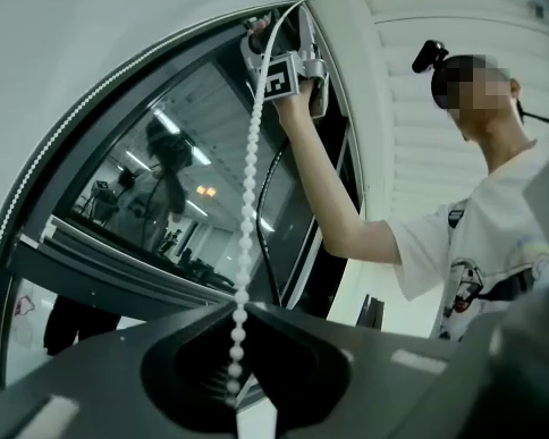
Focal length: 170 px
Compared with the spot at (337, 82), is the spot at (256, 75) closer to the camera?
yes
I want the one farther from the camera, the spot at (99, 306) or the spot at (160, 297).
The farther one is the spot at (160, 297).
How far away from the viewer does the spot at (371, 313) sit in cm?
About 239.6cm from the camera.
